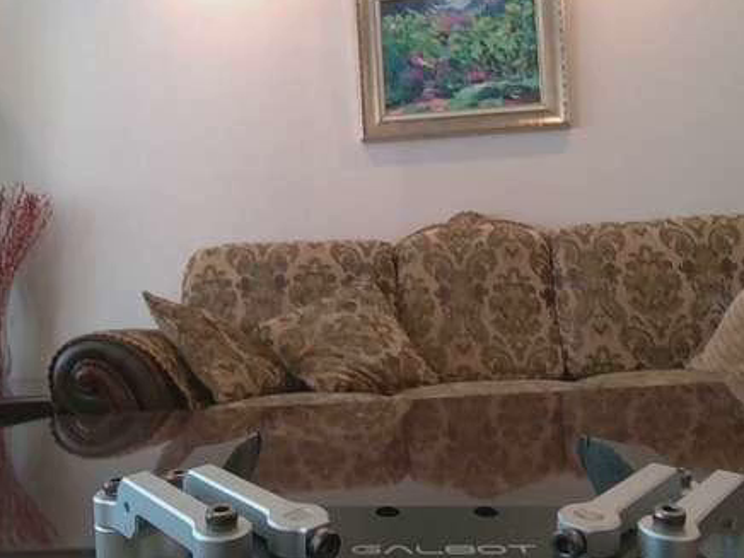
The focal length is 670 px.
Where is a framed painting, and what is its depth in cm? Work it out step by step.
Position in the image: (459, 46)
Edges: (360, 57), (564, 43)
Span in the image = √((564 - 360)² + (57 - 43)²) = 204 px
Physical span ≈ 74.0 cm
Depth = focal length · physical span / span in the image = 670 · 74.0 / 204 = 243.0 cm
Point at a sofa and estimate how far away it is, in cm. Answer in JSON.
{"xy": [482, 308], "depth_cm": 209.2}
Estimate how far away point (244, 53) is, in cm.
249.1
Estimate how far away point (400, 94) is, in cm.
243.8
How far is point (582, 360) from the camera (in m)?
2.02
